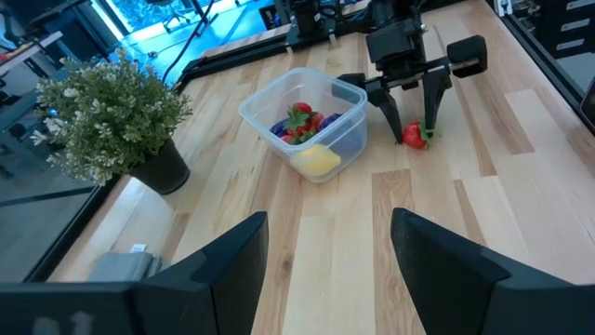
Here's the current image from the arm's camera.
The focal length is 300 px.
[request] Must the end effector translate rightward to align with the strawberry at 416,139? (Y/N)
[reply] Y
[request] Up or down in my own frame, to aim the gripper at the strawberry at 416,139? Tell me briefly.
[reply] It's down in the gripper's frame.
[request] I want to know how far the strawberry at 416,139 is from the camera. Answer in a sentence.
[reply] From the lens, the strawberry at 416,139 is about 37.4 centimetres away.
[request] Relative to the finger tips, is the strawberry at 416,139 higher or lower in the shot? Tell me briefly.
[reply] The strawberry at 416,139 is higher in the shot.
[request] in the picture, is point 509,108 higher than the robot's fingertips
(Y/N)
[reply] Y.
